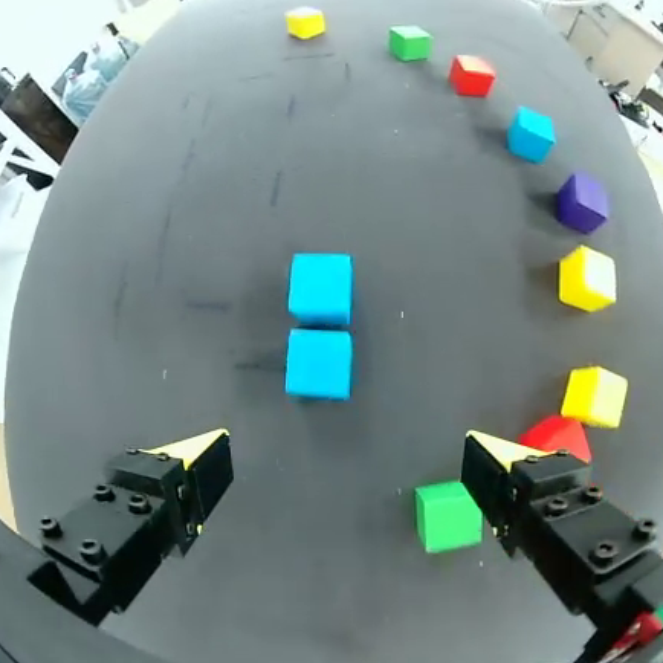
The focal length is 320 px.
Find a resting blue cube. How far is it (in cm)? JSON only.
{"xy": [320, 297], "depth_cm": 16.0}
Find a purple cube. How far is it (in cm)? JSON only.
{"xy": [581, 200], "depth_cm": 16.7}
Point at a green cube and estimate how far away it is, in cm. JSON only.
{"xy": [448, 514], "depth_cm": 13.4}
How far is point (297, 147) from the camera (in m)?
0.218
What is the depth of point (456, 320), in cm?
18.5
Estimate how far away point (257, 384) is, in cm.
18.2
